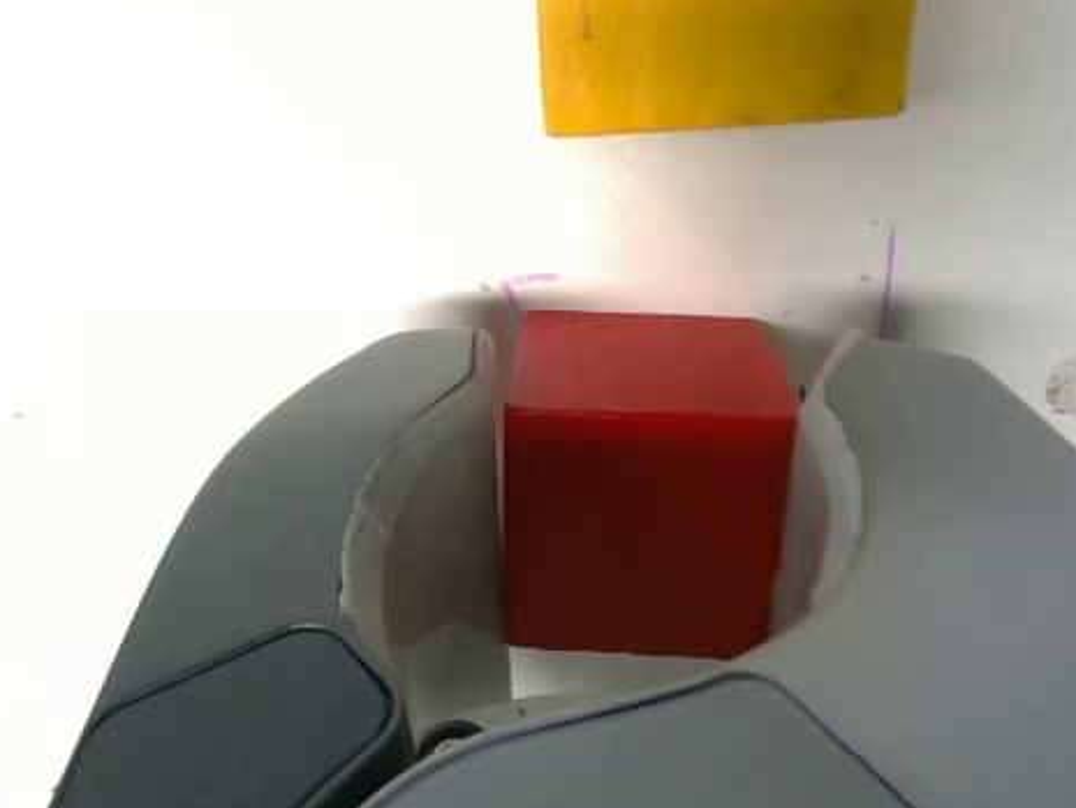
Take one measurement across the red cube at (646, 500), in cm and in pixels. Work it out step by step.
True size: about 5.4 cm
Edges: (639, 654), (656, 317)
Apparent size = sqrt((656 - 639)^2 + (654 - 317)^2) = 337 px
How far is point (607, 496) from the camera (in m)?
0.12
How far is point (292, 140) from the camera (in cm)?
14.7
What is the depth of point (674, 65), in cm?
10.0
